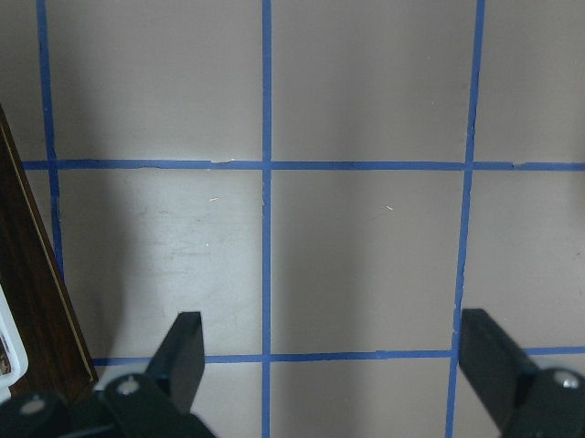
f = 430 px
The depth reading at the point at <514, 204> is 513 mm.
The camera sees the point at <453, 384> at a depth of 545 mm.
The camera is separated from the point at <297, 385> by 530 mm.
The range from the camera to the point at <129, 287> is 497 mm.
